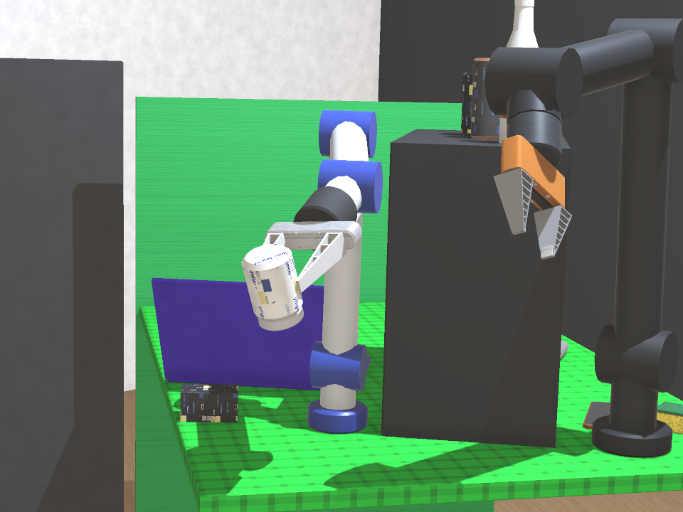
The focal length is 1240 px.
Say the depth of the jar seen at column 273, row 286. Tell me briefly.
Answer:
About 1.50 m.
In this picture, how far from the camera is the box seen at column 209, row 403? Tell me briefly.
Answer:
Roughly 2.01 m.
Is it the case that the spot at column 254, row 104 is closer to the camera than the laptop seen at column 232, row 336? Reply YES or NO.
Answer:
NO
